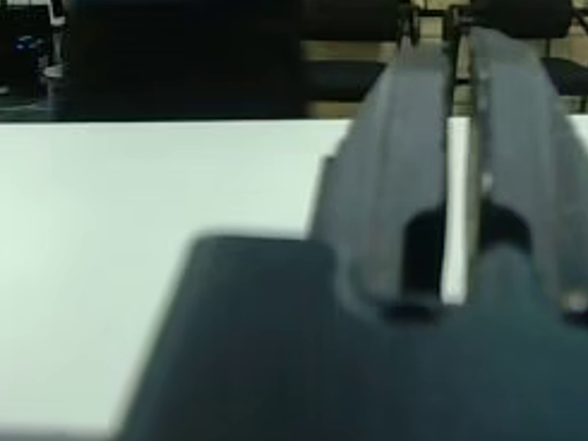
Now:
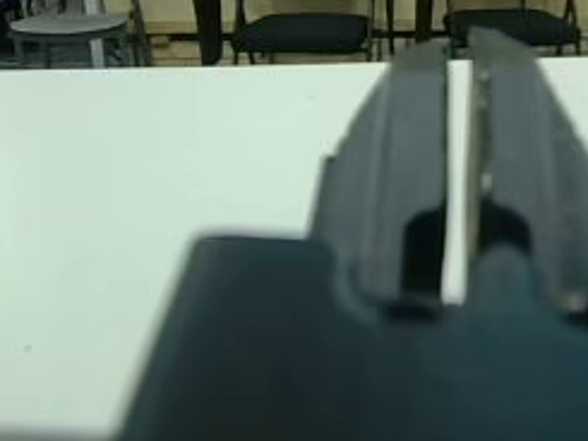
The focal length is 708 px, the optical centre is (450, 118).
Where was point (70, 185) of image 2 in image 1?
[100, 245]
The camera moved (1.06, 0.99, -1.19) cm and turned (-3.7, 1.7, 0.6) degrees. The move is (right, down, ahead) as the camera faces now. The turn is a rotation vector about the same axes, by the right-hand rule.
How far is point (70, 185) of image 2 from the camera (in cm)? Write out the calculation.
Match in image 1: (100, 245)
Lens distortion: small
Without the rotation = (100, 245) rotated by (3.7, -1.7, -0.6) degrees = (78, 204)
Parallax in y = 204 - 185 = 19 px
Pixels from centre = 204 - 118 = 86 px
Depth = (focal length · move down - pixels from centre · move ahead) / parallax = (708 · 0.99 - 86 · (-1.19)) / 19 = (700.92 - (-102.34)) / 19 = 803.26 / 19 = 42.3 cm
